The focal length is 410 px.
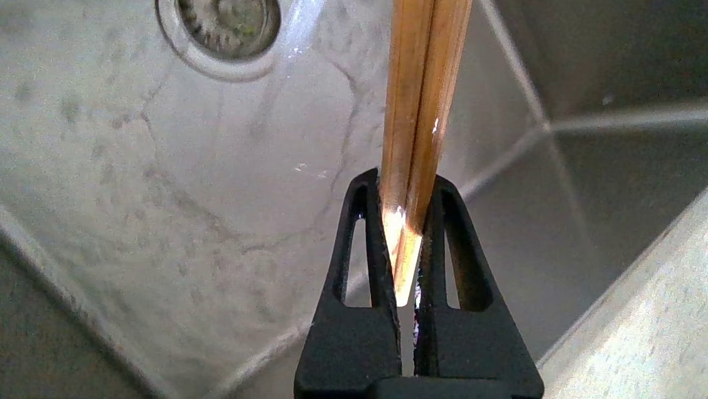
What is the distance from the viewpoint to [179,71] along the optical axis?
359mm

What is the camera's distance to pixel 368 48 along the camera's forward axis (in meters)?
0.411

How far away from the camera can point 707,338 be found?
25.6 cm

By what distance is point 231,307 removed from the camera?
369 mm

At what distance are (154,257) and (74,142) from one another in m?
0.112

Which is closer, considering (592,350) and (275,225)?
(592,350)

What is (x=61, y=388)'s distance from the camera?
0.256 meters

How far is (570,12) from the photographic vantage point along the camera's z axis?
36.1 centimetres

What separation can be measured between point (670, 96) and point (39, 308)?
0.517 meters

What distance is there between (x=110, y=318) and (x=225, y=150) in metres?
0.168

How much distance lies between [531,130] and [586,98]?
0.207 ft

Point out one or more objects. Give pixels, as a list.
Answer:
- chopsticks (422,90)

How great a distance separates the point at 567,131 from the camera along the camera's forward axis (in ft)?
1.411

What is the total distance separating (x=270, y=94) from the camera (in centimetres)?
38.4

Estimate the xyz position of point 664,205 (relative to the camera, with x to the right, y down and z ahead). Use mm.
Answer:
(212, 4, 272)

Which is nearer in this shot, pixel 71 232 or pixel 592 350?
pixel 592 350

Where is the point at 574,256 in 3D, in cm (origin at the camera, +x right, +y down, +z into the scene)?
(15.7, 4.0, 28.5)
